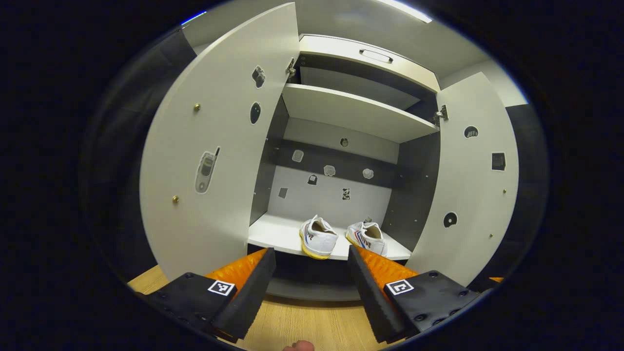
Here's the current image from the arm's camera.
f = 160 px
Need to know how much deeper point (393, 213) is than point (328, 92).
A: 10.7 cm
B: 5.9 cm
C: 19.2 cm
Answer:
C
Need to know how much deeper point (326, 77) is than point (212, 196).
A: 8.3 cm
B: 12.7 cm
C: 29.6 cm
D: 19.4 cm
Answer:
C
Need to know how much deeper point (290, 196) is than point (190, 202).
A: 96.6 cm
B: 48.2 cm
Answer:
B
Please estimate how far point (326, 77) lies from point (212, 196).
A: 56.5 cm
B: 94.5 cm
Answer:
A
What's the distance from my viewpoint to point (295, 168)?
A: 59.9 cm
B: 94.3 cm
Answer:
A
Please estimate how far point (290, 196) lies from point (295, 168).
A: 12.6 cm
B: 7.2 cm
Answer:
A
